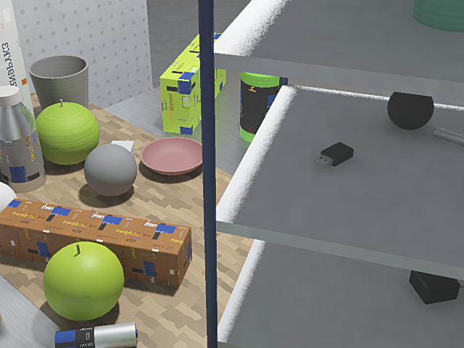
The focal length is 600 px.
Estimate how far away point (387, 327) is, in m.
0.549
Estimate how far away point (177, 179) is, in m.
0.767
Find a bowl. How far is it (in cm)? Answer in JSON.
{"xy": [172, 155], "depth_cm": 80.8}
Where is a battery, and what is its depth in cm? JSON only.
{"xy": [98, 337], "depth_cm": 52.7}
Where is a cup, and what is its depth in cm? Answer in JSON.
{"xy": [60, 85], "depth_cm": 80.2}
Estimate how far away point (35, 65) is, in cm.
83.8
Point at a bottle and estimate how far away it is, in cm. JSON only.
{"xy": [19, 144], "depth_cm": 70.5}
